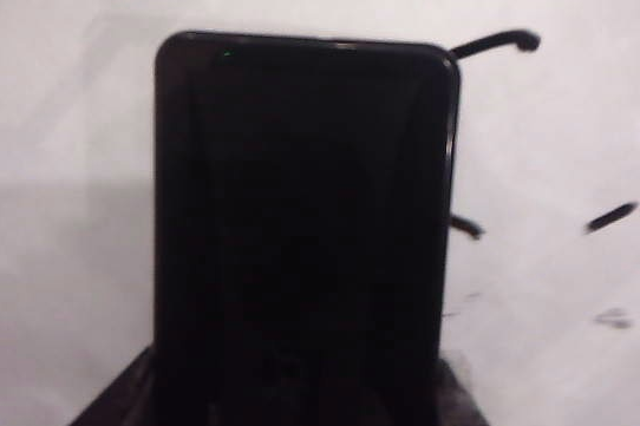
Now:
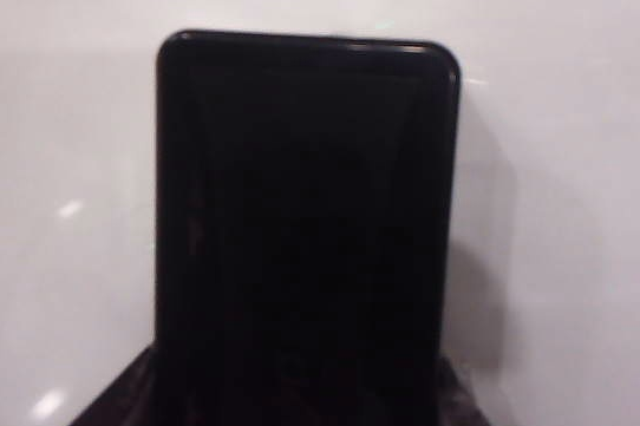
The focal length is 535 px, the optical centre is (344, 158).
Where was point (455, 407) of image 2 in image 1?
on the gripper
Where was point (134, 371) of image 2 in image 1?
on the gripper
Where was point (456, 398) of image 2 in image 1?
on the gripper
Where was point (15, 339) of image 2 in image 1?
out of view
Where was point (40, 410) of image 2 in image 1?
out of view
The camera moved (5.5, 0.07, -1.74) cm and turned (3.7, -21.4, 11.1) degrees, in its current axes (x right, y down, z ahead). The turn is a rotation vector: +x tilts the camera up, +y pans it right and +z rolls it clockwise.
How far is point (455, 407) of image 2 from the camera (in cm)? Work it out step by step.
Match in image 1: it moves with the camera, so can't triangulate
Estimated depth ≈ 8.6 cm
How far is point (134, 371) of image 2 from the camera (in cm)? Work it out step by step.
Match in image 1: it moves with the camera, so can't triangulate
Estimated depth ≈ 8.5 cm
